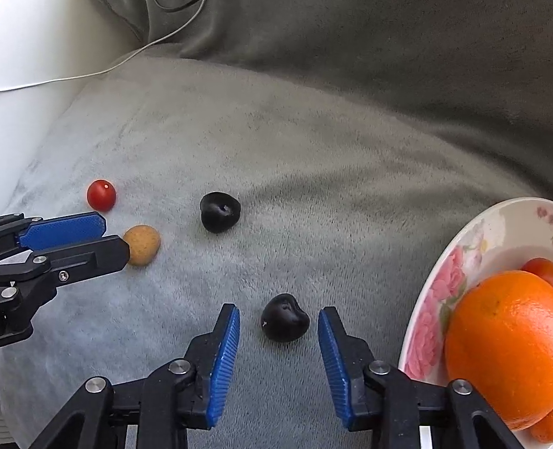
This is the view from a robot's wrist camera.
(1) Any idea how far the surface at <175, 24> is from the surface at <228, 364>?
[A] 6.3 inches
[B] 13.6 inches
Solution: B
(2) Do you think the surface at <228, 364> or the surface at <191, 66> is closer to the camera?
[A] the surface at <228, 364>
[B] the surface at <191, 66>
Solution: A
(3) What depth would a depth sensor at the camera report for the surface at <85, 165>?
[A] 8.9 inches
[B] 4.9 inches
[C] 2.7 inches
Solution: A
(4) Seen from the camera, which is farther off, the surface at <175, 24> or the surface at <231, 82>?
[A] the surface at <231, 82>
[B] the surface at <175, 24>
Solution: B
(5) Could you estimate how far the surface at <486, 313> is from the camera?
[A] 3.2 inches
[B] 1.6 inches
Solution: A
(6) What's the distance to the surface at <302, 134> from the camera position?
[A] 7.2 inches
[B] 2.2 inches
[C] 3.2 inches
[D] 4.8 inches
Solution: A
(7) How far would I have to move to get from the surface at <486, 313> to the surface at <302, 134> in a straight line?
[A] 2.5 inches
[B] 3.9 inches
[C] 1.6 inches
[D] 6.0 inches
Solution: D
(8) What's the length of the vector from the surface at <85, 165> to the surface at <231, 82>?
[A] 6.3 inches
[B] 4.3 inches
Solution: A
